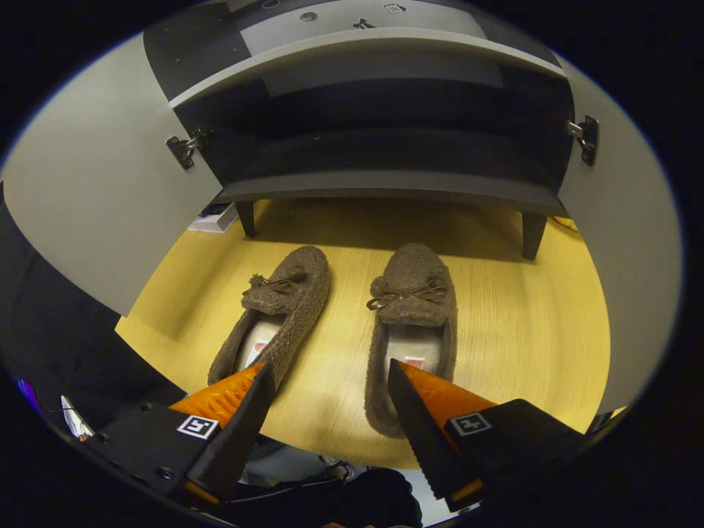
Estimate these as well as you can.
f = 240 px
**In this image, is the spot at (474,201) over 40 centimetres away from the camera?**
No.

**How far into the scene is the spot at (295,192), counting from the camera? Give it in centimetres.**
The depth is 26.7 centimetres.

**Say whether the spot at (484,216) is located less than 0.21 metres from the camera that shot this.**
No.

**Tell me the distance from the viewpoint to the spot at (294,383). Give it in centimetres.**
Looks like 22.5 centimetres.

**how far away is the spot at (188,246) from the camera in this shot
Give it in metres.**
Around 0.421 metres.

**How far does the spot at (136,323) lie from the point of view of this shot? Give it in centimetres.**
It's 30.1 centimetres away.

